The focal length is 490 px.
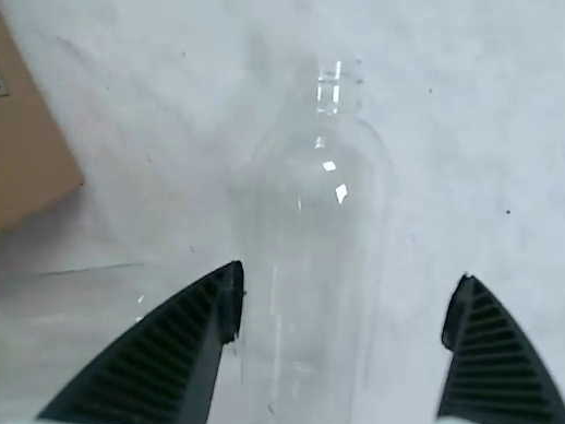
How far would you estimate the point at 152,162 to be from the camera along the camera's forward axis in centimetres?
17.0

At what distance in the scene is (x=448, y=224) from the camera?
169mm

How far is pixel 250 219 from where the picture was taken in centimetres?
17.3

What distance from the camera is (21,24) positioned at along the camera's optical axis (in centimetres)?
16.2

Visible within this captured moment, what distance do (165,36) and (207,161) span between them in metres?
0.042

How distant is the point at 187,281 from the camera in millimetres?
181

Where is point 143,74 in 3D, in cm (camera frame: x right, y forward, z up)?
(-4.6, 16.3, 4.5)

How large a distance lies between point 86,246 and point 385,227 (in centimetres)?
10.8

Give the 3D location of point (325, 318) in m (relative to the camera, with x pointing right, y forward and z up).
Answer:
(0.016, 0.181, -0.039)

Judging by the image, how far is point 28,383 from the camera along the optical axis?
196 mm

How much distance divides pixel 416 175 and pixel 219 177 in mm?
67

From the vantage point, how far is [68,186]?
0.159 meters

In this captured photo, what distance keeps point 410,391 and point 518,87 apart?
114 mm

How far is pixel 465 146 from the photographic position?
0.163 meters

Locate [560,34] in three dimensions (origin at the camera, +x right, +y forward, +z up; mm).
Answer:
(84, 153, 54)

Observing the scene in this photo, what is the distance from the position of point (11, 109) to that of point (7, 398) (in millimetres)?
124

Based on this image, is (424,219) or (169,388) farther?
(424,219)

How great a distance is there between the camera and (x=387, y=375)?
0.185 metres

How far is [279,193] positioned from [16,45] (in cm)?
9.9

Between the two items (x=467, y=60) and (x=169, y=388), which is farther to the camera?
(x=467, y=60)

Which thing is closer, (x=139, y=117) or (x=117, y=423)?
(x=117, y=423)
